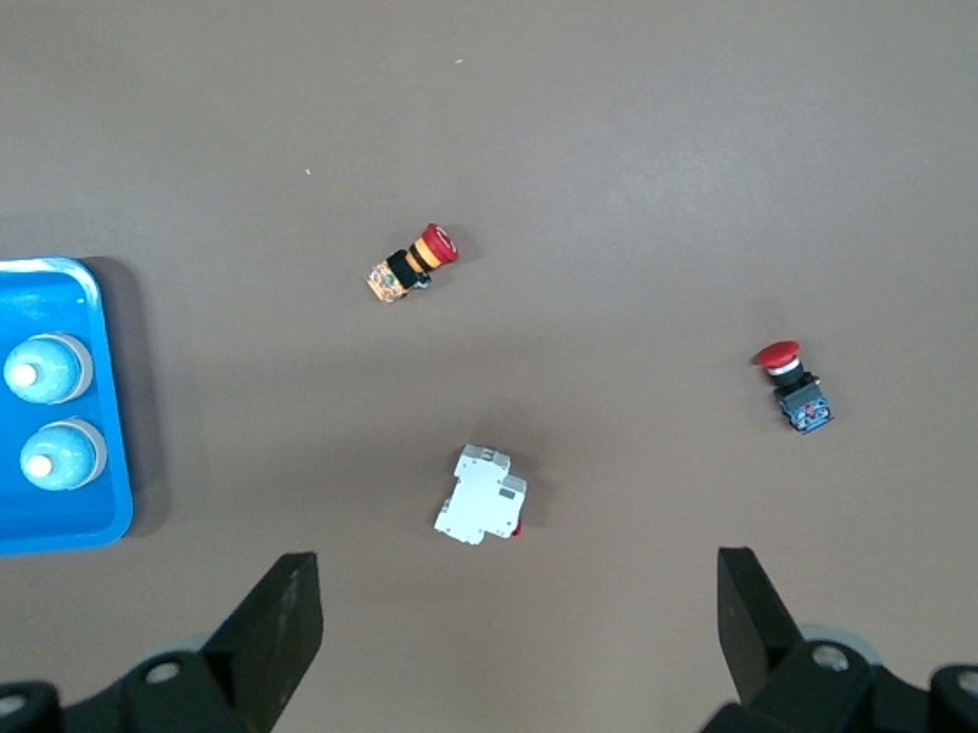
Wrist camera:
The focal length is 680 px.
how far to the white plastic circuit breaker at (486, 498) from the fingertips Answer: 44.8 cm, roughly.
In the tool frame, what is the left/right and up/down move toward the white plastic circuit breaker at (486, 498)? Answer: You'd move 5.3 cm to the left and 15.0 cm down.
